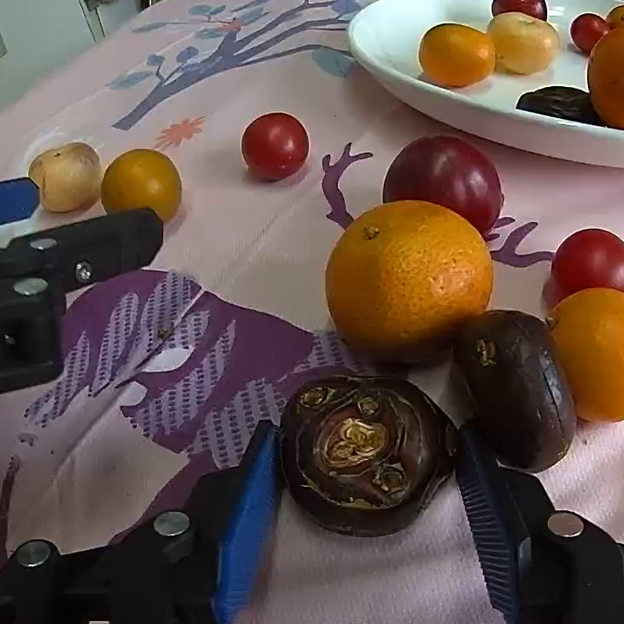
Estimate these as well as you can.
A grasp on the red tomato near (273, 143) requires a jaw opening of about 28 millimeters.
The red tomato near (273, 143) is at a depth of 189 millimeters.
